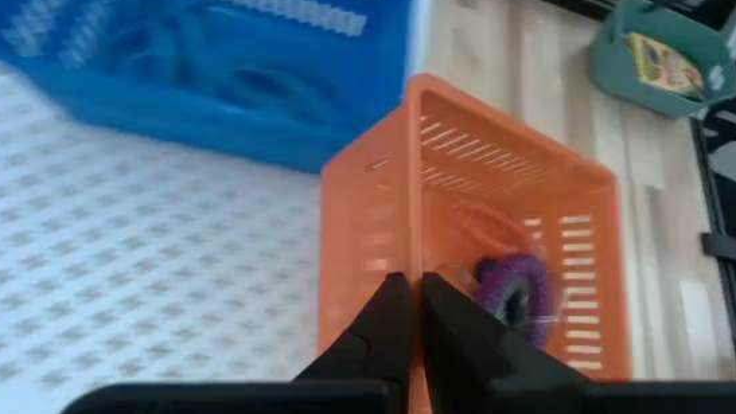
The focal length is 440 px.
Query: Work out how far point (x=160, y=282) is from the camera's viewpoint.
Result: 31.1 cm
Query: Compared with point (x=553, y=39), is point (x=715, y=108) farther from the camera? True or false?
Result: true
Query: Would you say point (x=602, y=120) lies more than 20 cm from where the camera is? True or false?
Result: true
Query: depth check: point (x=182, y=20) beyond point (x=650, y=86)? True or false?
Result: false
